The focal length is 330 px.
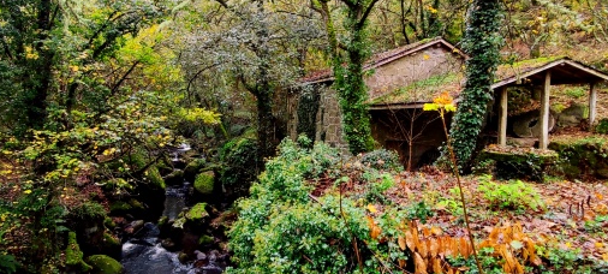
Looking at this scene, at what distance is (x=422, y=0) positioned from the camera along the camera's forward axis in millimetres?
16528

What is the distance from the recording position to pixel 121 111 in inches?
290

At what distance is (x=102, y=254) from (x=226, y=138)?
10.3 metres

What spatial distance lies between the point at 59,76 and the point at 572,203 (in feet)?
31.3

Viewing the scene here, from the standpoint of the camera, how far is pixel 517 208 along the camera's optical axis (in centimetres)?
443

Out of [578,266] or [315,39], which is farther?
[315,39]

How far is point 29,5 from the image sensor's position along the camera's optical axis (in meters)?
6.68

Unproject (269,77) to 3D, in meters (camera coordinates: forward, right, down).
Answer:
(12.26, -1.30, -2.25)

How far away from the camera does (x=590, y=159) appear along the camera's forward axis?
8.81 m

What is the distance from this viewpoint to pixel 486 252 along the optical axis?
3.06 metres

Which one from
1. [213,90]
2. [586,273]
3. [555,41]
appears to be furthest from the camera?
[213,90]

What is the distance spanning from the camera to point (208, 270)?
942 cm

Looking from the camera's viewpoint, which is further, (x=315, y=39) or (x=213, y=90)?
(x=213, y=90)

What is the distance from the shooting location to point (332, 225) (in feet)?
13.1

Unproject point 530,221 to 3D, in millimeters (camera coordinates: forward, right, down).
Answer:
(3943, 2693, 1005)

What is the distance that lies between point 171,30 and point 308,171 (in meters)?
6.93

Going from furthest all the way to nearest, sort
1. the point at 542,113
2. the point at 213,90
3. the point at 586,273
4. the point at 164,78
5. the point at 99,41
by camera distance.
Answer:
the point at 213,90, the point at 164,78, the point at 542,113, the point at 99,41, the point at 586,273

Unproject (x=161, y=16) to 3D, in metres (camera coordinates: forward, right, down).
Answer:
(8.11, -3.59, -3.04)

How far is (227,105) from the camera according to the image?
1743 cm

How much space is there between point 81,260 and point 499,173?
410 inches

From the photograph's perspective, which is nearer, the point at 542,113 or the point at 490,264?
the point at 490,264

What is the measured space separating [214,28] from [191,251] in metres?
9.01

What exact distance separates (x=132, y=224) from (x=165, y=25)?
7.22 metres
